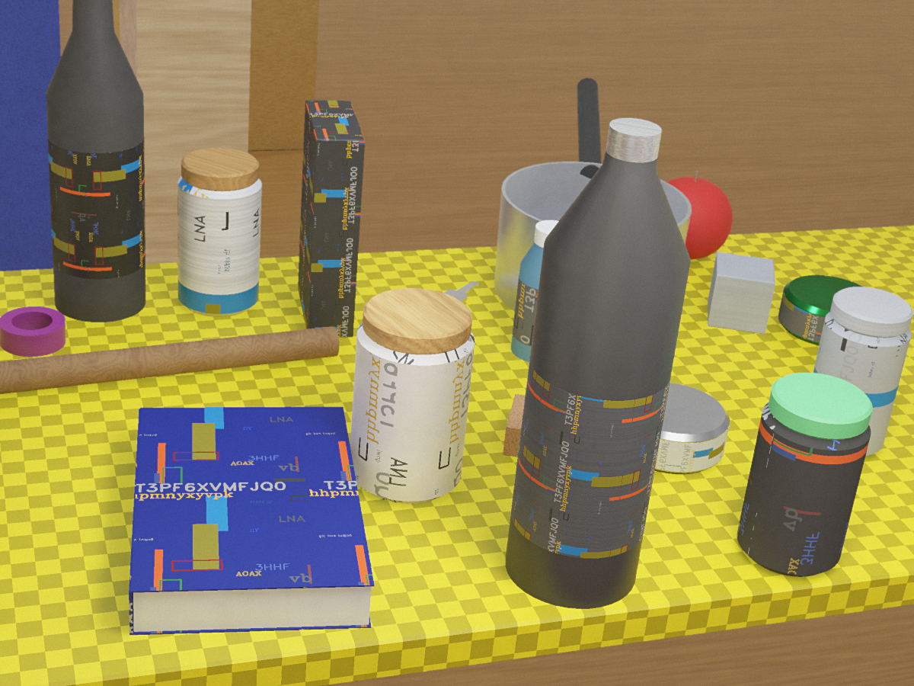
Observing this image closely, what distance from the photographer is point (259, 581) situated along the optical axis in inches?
36.14

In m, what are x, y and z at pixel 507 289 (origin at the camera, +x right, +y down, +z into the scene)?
(0.045, -0.048, 1.350)

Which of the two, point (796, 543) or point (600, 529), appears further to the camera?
point (796, 543)

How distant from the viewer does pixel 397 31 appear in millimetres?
4648

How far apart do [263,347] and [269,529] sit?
0.27 meters

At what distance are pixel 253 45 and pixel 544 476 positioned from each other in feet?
9.03

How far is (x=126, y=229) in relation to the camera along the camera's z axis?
1.24 meters

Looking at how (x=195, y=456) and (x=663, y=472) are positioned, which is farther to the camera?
(x=663, y=472)

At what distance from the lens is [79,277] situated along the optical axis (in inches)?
48.97

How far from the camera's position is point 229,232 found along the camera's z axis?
4.098 feet

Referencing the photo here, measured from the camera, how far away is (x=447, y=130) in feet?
12.80

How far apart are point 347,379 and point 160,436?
20.3 cm

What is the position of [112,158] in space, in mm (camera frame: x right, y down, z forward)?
(-273, -146, 1200)

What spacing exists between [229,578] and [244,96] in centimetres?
156.1

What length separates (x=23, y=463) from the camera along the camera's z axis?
42.04 inches

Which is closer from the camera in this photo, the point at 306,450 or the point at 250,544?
the point at 250,544

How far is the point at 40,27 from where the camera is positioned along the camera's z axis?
2.56 metres

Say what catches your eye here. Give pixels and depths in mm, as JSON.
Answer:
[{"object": "box", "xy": [330, 215], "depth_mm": 1221}, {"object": "jar", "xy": [804, 474], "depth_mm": 984}]
